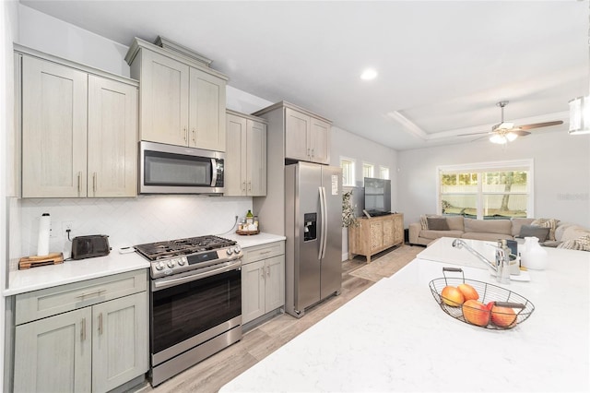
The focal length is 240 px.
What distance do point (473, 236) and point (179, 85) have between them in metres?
6.44

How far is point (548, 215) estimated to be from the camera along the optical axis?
5156 mm

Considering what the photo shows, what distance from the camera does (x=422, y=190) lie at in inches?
269

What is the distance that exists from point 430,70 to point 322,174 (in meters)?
1.63

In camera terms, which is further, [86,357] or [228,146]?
[228,146]

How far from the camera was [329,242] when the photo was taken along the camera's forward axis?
309cm

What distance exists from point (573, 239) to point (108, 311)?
5449 millimetres

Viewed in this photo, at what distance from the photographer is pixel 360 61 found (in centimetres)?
239

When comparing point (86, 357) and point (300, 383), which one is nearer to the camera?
point (300, 383)

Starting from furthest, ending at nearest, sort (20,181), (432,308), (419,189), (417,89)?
(419,189) > (417,89) > (20,181) > (432,308)

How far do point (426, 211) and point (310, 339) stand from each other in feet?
23.1

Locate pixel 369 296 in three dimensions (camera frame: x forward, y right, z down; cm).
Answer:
(115, 36, 49)

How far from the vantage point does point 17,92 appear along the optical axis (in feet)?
4.82

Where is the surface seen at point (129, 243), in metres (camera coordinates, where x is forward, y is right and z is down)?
(2.15, -1.51, 0.42)

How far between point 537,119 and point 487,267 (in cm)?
449

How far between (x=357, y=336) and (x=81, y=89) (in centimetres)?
234

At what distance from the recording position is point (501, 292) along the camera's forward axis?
47.3 inches

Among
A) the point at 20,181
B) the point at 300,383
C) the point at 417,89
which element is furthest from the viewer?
the point at 417,89

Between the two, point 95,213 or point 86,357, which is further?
point 95,213

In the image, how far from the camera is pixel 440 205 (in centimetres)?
659

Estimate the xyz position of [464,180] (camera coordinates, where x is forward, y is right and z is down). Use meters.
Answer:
(6.35, 4.55, -0.43)

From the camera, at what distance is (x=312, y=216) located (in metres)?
2.87

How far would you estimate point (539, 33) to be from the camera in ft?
6.54
